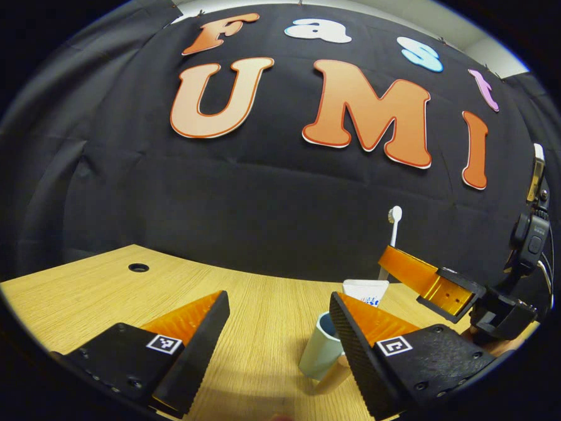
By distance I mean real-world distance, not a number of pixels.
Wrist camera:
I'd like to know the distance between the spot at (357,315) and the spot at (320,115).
56cm
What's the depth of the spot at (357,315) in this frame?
11cm
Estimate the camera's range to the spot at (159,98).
60cm
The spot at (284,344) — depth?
29cm
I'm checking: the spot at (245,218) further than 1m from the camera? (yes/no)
No
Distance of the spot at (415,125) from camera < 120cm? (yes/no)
Yes
